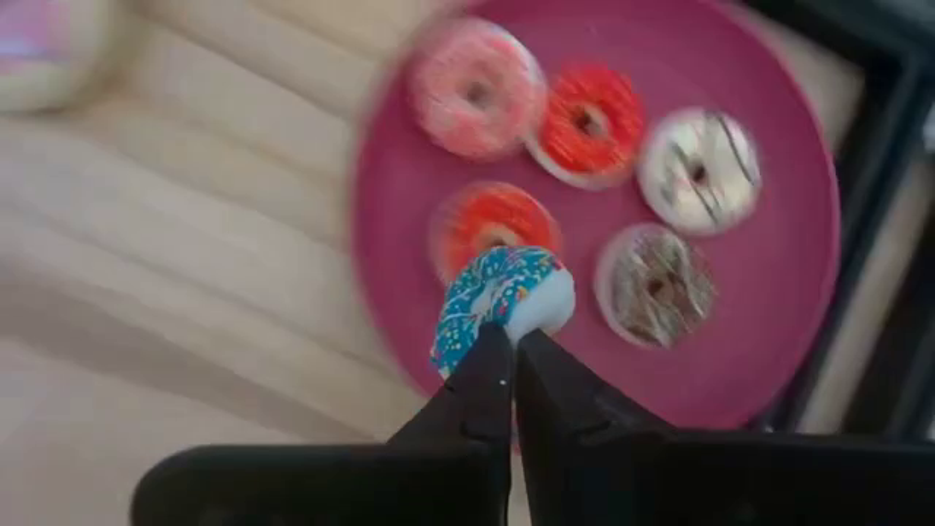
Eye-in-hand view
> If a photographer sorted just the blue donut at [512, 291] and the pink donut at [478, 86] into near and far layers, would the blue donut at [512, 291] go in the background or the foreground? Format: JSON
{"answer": "the foreground"}
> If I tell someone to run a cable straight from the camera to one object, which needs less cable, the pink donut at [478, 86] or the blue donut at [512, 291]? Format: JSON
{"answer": "the blue donut"}
